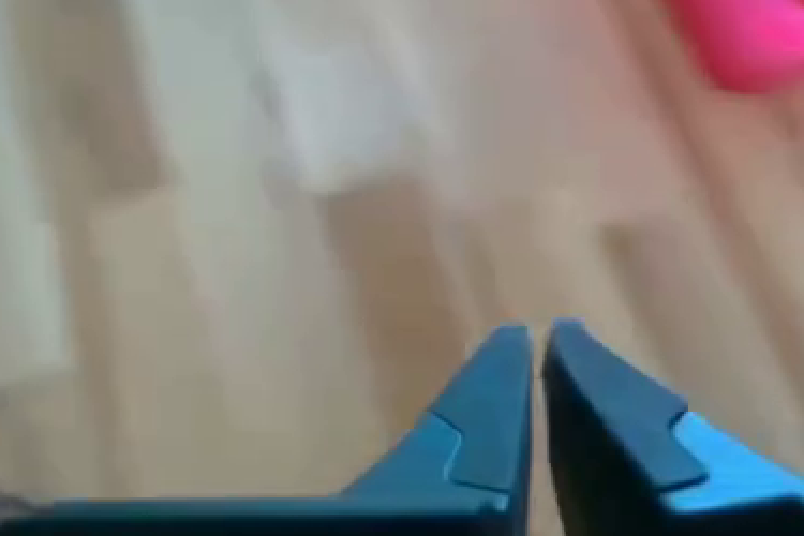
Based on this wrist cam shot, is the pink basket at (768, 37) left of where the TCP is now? no
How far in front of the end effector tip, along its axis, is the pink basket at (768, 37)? 5.5 inches in the pointing direction.
